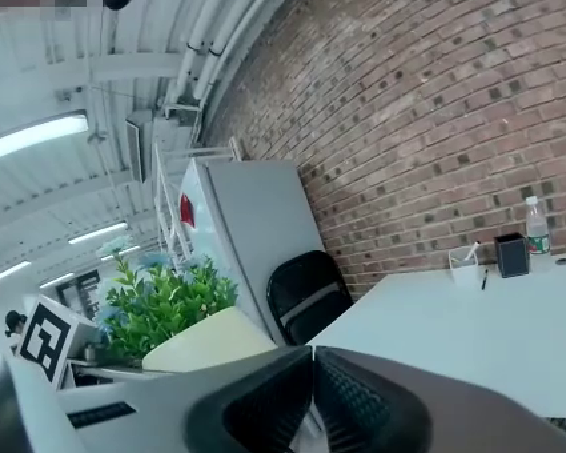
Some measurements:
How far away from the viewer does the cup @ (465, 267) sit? 478 mm
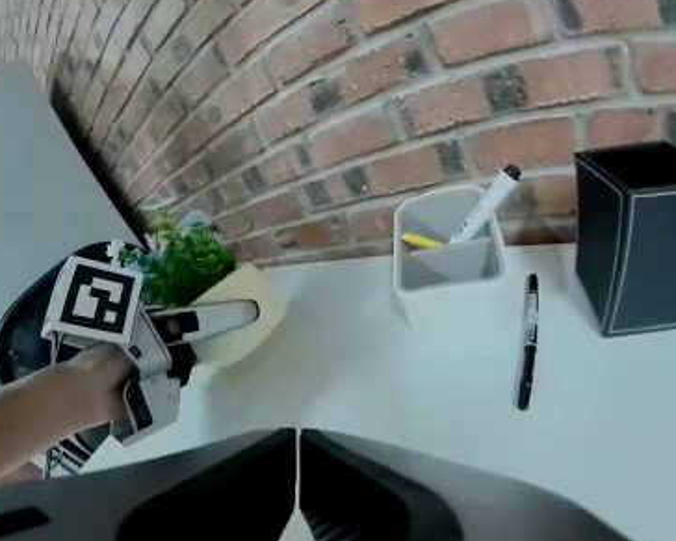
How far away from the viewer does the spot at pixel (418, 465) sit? 73 mm
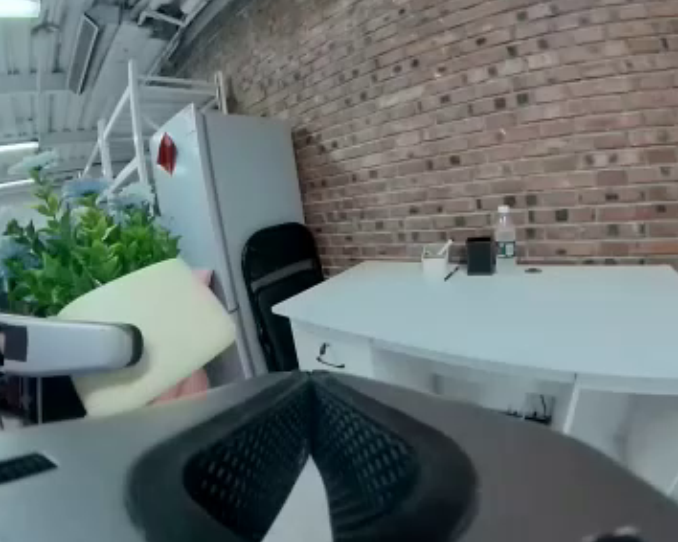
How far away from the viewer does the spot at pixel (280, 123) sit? 1293 mm
